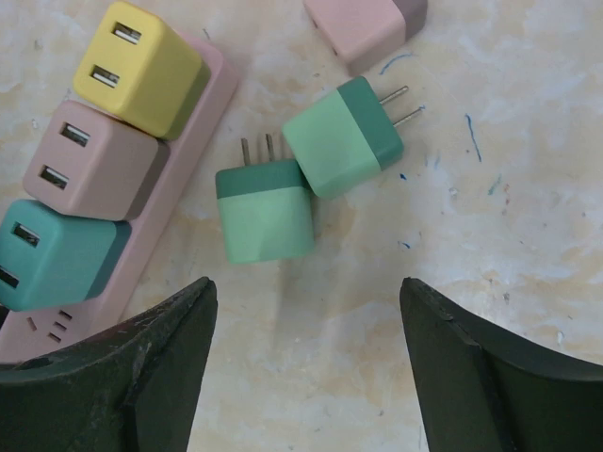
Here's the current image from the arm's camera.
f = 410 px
Would the teal plug seen at 50,259 appear on the left or right if this photo were shown mirrored?
A: right
B: left
Answer: A
Would pulling the pink plastic power strip to the right bring it closer to the centre of the photo?
A: no
B: yes
Answer: B
Tapping the pink plastic power strip on its left edge sends it which way, away from the centre or toward the centre of the image?
A: toward the centre
B: away from the centre
Answer: A
If the teal plug seen at 50,259 were mistakenly moved to exactly where the green plug seen at 342,137 is, would it shift to the left or right?
A: right
B: left
Answer: A
If you spun the picture half a turn, which of the green plug seen at 342,137 or the pink plastic power strip would sit lower in the frame?
A: the green plug
B: the pink plastic power strip
Answer: A
